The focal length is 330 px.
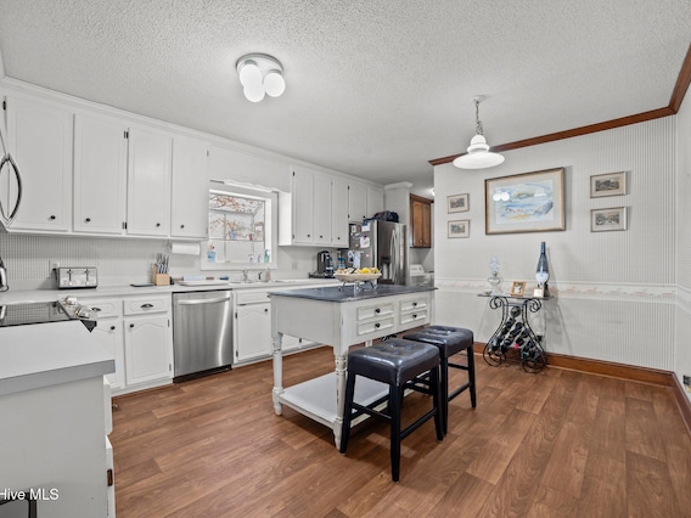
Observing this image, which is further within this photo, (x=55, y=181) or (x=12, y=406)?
(x=55, y=181)

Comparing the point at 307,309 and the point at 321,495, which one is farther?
the point at 307,309

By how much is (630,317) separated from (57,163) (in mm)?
5178

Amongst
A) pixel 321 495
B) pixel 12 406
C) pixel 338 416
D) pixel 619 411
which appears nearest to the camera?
pixel 12 406

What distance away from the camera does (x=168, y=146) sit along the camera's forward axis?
322cm

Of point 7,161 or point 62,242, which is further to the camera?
point 62,242

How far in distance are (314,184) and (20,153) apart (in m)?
3.00

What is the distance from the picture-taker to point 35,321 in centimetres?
124

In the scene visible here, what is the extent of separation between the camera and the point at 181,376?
308 centimetres

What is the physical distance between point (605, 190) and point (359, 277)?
110 inches

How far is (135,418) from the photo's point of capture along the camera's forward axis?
92.4 inches

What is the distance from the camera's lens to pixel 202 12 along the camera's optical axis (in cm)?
179

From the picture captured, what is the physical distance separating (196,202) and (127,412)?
1979 mm

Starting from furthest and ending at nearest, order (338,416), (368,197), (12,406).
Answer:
(368,197) > (338,416) > (12,406)

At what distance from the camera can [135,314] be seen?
2799 mm

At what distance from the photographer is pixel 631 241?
3.22 m

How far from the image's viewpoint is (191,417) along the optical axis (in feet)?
7.80

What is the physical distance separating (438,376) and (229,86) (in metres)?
2.56

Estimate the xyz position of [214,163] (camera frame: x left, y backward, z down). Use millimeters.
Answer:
(1430, -3613, -1042)

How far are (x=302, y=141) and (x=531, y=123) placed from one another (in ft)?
7.64

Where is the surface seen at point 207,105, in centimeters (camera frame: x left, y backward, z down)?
(119, -285, -132)

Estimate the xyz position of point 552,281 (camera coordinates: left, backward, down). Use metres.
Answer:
(-2.20, -3.62, 0.24)

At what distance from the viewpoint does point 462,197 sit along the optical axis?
4.28 meters
